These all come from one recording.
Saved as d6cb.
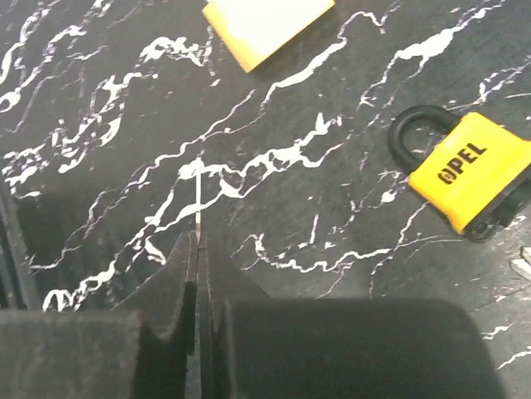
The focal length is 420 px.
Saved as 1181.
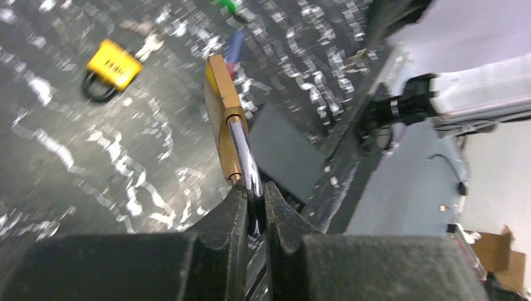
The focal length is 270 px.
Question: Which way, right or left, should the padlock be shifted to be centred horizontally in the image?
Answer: Right

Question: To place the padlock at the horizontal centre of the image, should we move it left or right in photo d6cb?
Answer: Left

